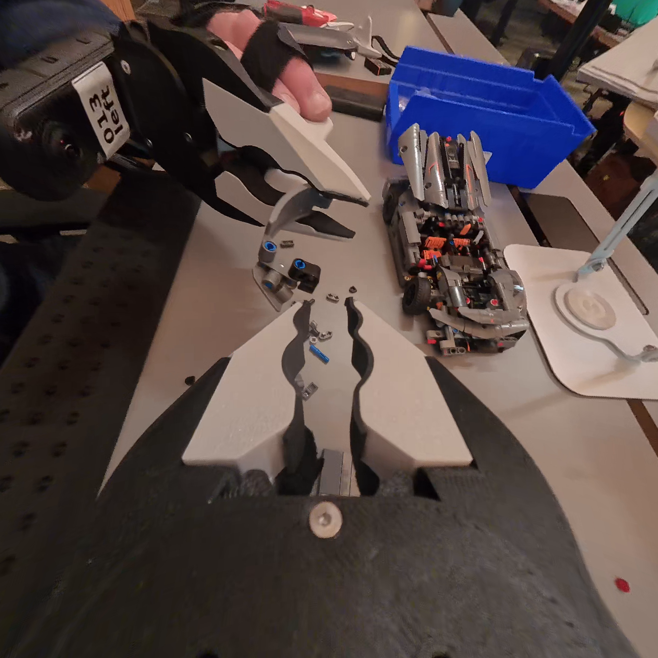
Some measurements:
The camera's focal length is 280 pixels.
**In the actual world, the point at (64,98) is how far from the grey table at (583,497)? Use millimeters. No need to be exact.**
around 453 mm

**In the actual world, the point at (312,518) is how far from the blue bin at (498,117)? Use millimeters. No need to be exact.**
around 552 mm

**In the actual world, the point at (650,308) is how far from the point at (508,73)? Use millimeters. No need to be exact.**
around 479 mm

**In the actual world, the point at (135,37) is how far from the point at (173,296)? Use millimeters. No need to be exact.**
around 204 mm

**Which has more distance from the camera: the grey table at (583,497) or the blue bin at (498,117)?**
the blue bin

